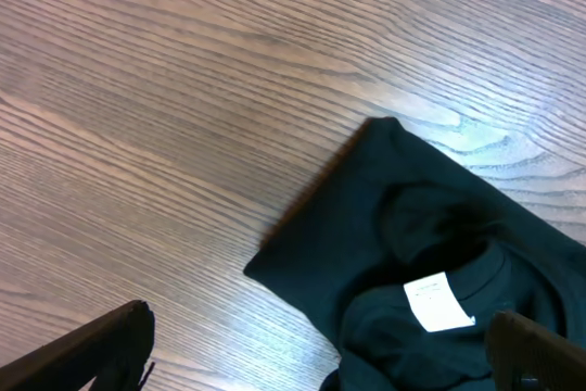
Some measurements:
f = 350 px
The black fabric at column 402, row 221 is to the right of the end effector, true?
Yes.
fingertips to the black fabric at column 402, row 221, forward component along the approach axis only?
160 millimeters in the pointing direction.
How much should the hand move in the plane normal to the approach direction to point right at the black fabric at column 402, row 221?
Move 60 millimeters right and 61 millimeters down.
